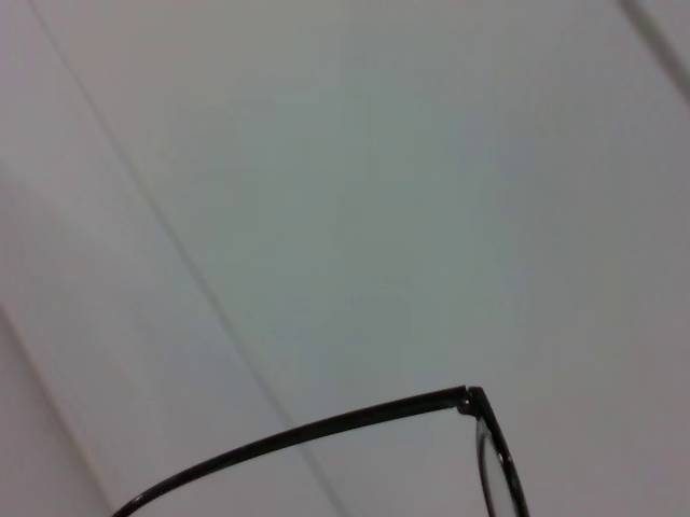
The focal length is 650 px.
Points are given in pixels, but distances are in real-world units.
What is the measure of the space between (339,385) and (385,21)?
0.845 feet

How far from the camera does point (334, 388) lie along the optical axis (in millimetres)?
492

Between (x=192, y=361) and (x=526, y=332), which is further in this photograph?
(x=192, y=361)

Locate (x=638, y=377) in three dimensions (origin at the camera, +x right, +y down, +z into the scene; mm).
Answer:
(156, 64, 359)

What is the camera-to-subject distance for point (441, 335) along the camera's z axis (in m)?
0.43

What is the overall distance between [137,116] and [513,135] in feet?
1.04

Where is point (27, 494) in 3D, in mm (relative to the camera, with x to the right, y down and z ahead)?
(-351, 254, 712)

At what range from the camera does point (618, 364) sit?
0.36m

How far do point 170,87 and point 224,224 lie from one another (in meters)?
0.11

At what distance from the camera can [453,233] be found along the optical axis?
1.318 feet

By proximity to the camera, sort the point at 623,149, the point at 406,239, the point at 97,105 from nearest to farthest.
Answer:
1. the point at 623,149
2. the point at 406,239
3. the point at 97,105

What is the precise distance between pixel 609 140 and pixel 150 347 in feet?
1.44

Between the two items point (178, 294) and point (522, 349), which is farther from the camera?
point (178, 294)

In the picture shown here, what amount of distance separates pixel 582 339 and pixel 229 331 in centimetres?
28.7

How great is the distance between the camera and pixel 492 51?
1.179ft

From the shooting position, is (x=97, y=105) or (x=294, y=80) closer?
(x=294, y=80)

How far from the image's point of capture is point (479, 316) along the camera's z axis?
40.7cm

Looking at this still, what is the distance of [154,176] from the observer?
0.54 metres

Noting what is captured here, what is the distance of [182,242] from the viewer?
1.804ft

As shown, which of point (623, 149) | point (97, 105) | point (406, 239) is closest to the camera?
point (623, 149)

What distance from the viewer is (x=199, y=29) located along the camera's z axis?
47.3 centimetres

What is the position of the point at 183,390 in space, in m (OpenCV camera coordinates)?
(-0.151, 0.117, 0.587)

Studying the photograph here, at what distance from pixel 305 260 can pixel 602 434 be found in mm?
230
